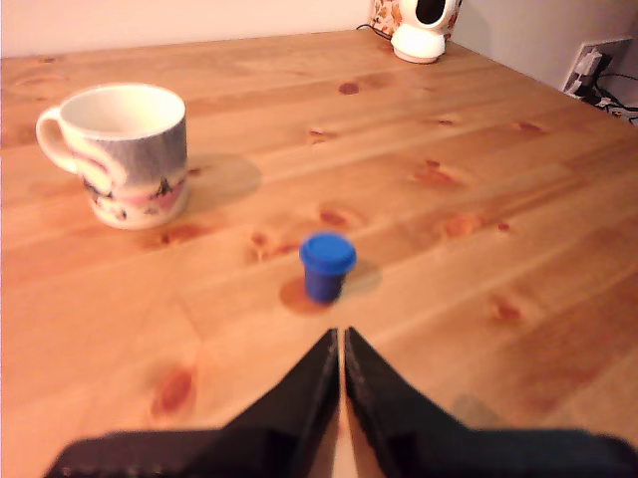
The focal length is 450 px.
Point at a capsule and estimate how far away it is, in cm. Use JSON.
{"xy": [327, 268], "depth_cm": 27.5}
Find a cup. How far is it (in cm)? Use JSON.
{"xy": [124, 150], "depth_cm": 29.2}
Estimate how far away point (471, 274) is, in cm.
34.3
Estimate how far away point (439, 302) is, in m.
0.32
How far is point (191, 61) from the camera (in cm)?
60.6
